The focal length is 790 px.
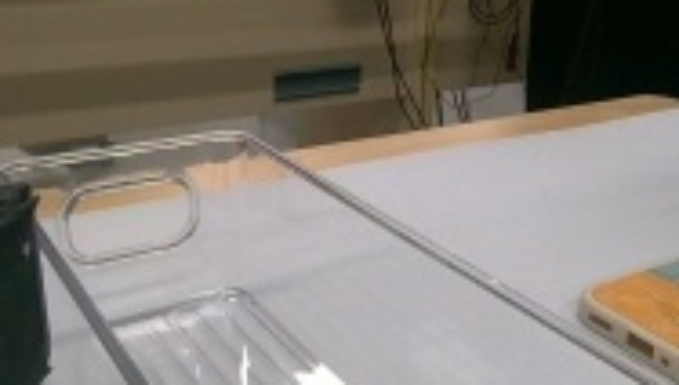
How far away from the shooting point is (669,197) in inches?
18.64

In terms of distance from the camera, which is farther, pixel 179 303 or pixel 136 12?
pixel 136 12

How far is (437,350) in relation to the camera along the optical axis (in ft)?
0.89

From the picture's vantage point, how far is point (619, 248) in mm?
405

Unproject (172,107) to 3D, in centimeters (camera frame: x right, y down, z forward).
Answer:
(-33.2, -17.0, 155.8)

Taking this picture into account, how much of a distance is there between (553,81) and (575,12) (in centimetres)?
15.0

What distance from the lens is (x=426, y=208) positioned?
0.45 metres

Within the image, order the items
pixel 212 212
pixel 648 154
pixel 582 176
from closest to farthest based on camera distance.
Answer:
1. pixel 212 212
2. pixel 582 176
3. pixel 648 154

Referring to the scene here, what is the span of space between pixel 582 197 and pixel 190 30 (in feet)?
3.84

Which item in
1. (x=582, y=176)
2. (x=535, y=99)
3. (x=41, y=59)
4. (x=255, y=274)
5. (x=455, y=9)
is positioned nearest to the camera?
(x=255, y=274)

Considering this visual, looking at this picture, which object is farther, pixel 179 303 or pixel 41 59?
pixel 41 59

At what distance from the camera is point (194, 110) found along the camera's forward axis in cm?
158.5

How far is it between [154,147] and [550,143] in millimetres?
346

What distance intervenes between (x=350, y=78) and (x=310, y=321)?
4.720 ft

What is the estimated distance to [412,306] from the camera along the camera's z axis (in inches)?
10.82

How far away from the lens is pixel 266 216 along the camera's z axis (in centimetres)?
32.4

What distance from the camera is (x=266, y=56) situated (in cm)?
161.3

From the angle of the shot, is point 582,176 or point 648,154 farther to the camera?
point 648,154

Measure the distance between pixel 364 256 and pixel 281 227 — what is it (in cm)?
4.6

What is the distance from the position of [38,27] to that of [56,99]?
0.455 ft

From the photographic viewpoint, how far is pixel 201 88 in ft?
5.17

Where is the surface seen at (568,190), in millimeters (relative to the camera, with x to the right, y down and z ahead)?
(139, -1, 481)

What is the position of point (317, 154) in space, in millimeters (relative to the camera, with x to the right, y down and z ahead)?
(-16, -29, 586)
